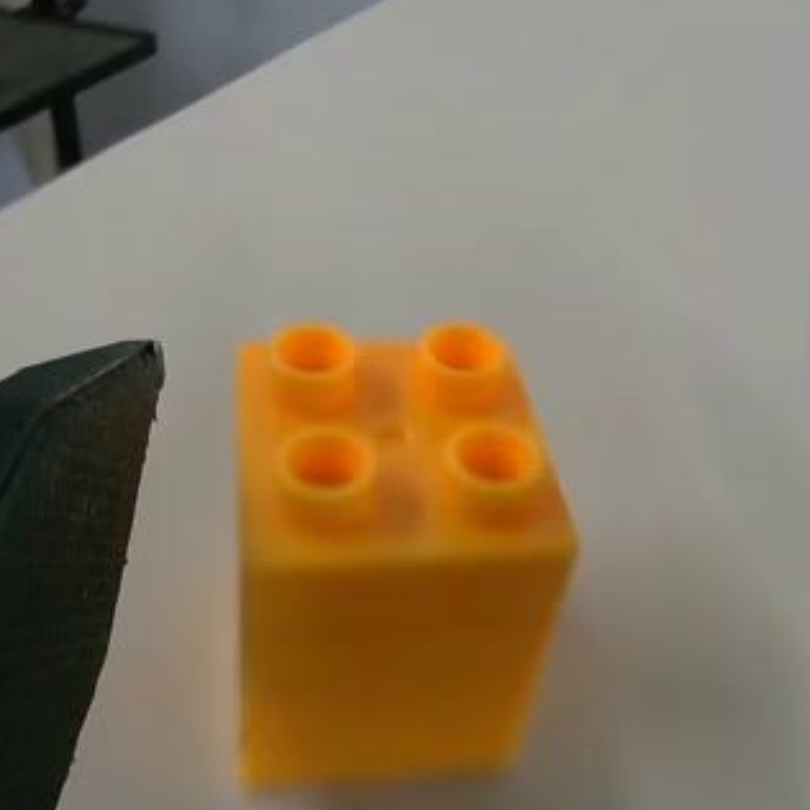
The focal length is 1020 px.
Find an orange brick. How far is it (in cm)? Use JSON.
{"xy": [398, 557], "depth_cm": 9.8}
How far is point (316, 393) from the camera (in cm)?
11.0
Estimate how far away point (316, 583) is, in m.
0.10
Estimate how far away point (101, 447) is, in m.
0.09
